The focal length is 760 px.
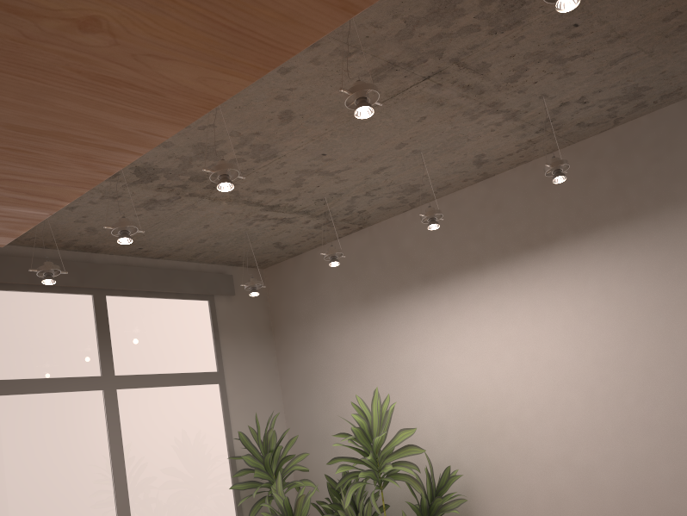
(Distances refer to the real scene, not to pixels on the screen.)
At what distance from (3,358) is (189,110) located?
11.8 ft

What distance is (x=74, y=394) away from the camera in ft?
17.0

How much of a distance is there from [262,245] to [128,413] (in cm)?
164

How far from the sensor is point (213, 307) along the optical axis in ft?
20.5

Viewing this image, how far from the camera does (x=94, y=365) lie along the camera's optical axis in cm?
535

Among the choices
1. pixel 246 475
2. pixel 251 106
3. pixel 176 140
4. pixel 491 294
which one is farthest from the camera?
pixel 246 475

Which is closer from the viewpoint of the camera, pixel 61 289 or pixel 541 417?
pixel 541 417

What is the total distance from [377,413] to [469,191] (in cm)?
169

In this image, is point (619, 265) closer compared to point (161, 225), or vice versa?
point (619, 265)

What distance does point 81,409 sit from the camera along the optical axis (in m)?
5.18

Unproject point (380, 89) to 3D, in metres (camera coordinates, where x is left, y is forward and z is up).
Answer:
(-0.18, 3.77, 0.80)

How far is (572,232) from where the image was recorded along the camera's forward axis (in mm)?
4827

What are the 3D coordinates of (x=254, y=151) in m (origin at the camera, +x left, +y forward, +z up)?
(0.48, 4.27, 0.58)

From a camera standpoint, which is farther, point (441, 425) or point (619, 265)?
point (441, 425)

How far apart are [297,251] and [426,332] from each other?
4.78 feet

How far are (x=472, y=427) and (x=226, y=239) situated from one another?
228 centimetres

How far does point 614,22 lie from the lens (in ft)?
11.4

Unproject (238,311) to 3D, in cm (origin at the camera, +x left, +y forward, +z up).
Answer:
(88, 646, -45)

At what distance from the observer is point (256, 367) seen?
6.43 meters

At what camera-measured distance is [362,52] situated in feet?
11.2

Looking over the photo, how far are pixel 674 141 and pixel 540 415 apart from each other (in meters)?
1.85

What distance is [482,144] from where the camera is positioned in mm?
4658

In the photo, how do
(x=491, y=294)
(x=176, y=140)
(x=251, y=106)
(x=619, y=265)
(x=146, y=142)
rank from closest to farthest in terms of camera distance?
(x=146, y=142) < (x=251, y=106) < (x=176, y=140) < (x=619, y=265) < (x=491, y=294)
